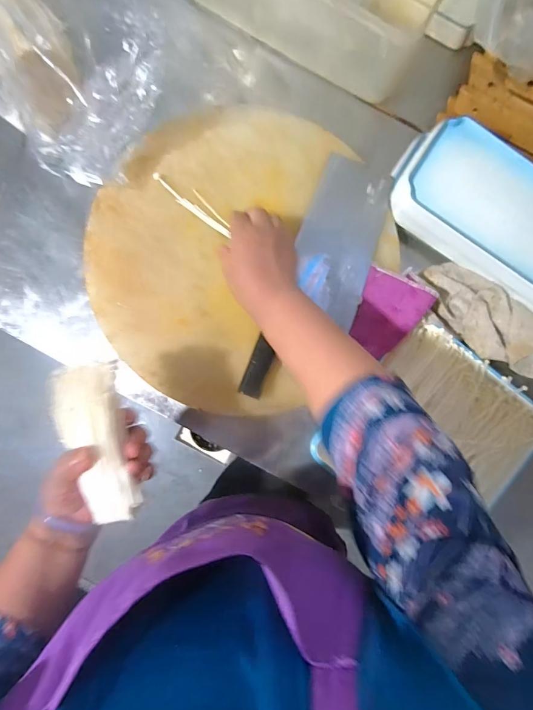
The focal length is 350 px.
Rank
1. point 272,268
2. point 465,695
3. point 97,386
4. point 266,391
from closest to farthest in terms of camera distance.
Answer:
point 465,695 → point 97,386 → point 272,268 → point 266,391

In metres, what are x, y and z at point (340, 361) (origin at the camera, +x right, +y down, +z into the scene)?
(0.068, 0.007, 0.321)

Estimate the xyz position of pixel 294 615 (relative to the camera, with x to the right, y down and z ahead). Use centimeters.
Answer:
(1.8, 16.7, 21.6)

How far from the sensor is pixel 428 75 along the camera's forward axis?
0.560 meters

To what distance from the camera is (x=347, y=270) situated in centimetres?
47.5

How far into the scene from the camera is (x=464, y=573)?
192mm

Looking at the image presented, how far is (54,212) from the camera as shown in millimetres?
517

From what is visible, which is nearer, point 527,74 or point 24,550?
point 24,550

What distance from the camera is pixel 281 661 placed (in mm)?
195

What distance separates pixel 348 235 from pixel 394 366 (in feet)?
0.607

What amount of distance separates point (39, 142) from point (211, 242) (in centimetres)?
20.9

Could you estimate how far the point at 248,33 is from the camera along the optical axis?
0.529 meters

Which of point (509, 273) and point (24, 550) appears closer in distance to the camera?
point (24, 550)

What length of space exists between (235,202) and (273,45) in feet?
0.803

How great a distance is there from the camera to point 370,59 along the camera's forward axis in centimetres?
45.0

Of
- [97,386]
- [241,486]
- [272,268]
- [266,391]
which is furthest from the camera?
[241,486]

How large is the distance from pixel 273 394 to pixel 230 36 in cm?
50.0

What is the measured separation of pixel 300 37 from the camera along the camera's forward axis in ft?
1.659

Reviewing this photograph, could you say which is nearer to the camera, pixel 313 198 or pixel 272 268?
pixel 272 268

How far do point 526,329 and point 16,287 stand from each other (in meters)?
0.692

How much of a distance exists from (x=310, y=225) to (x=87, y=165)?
280mm

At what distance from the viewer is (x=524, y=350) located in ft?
1.546

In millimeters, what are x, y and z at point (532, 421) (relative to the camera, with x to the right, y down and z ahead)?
(361, 91, 458)
